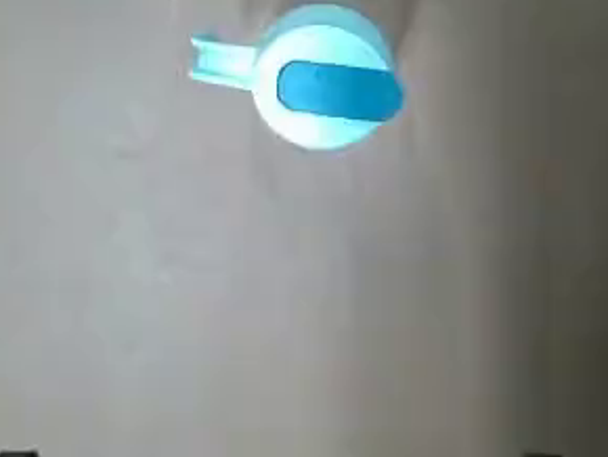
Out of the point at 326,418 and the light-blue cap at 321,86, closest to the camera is the light-blue cap at 321,86.
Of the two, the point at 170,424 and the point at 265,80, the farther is the point at 170,424.
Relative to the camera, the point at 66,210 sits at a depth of fifty-six centimetres.
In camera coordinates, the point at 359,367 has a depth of fifty-nine centimetres.
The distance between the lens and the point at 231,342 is fifty-nine centimetres.
